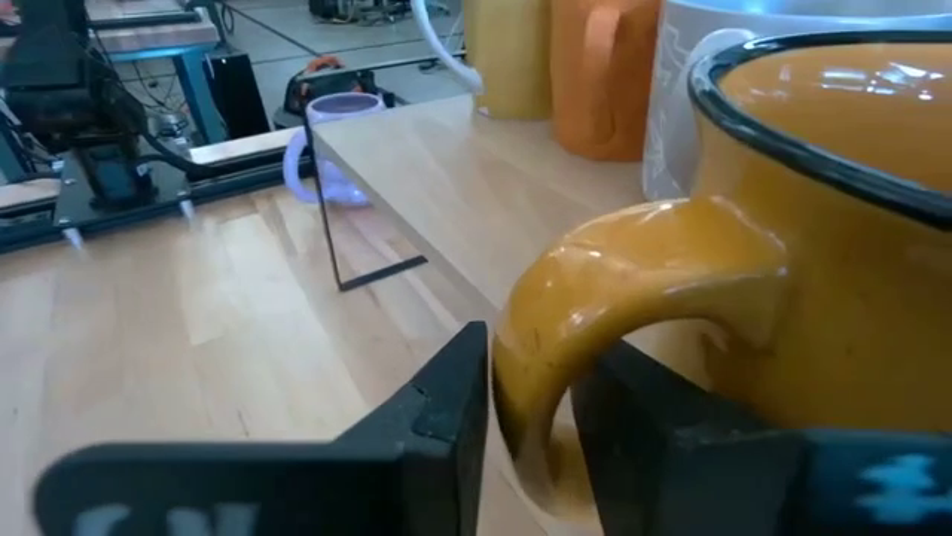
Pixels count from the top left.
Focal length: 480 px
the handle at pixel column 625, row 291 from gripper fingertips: 37 millimeters.
